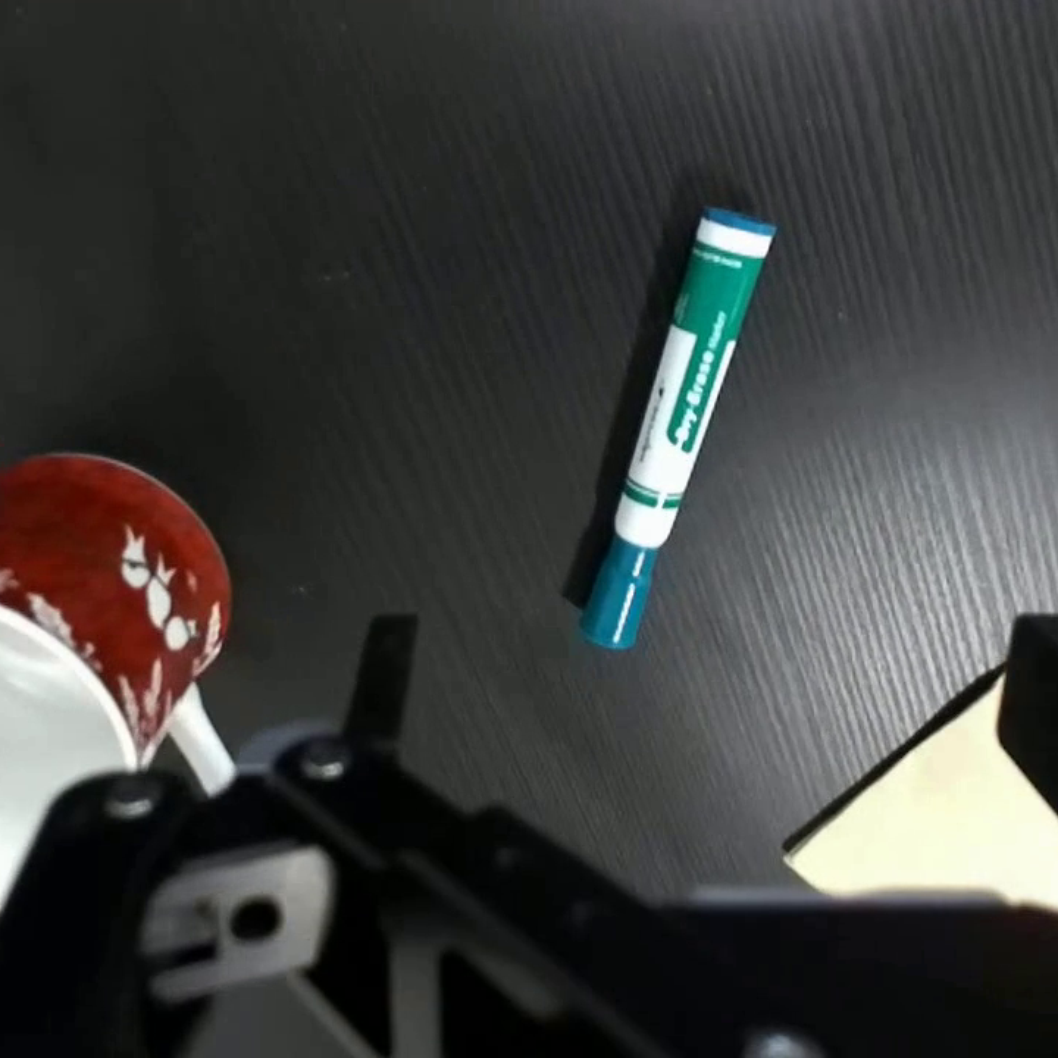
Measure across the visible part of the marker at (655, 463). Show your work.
Real size ≈ 12.8 cm
Edges: (594, 643), (741, 215)
Size in pixels = sqrt((741 - 594)^2 + (643 - 215)^2) = 453 px
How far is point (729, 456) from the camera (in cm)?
31.5
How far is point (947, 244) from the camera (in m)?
0.290
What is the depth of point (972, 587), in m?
0.331
